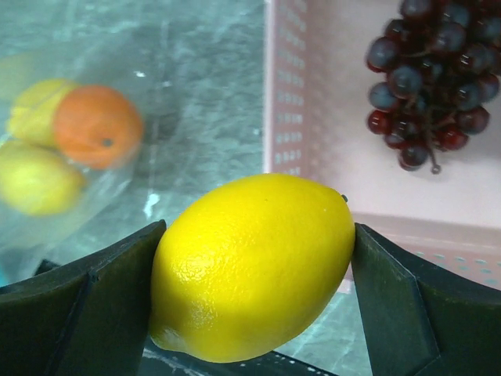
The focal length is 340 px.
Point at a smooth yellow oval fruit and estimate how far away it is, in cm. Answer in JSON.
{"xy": [251, 258], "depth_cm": 10.6}
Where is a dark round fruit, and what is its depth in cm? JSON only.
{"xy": [473, 119], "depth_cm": 22.2}
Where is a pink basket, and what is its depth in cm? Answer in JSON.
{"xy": [495, 218], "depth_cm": 27.0}
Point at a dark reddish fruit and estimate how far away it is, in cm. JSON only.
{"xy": [378, 121], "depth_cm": 25.9}
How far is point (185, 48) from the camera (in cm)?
33.8
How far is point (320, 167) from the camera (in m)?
0.310
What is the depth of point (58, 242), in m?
0.435
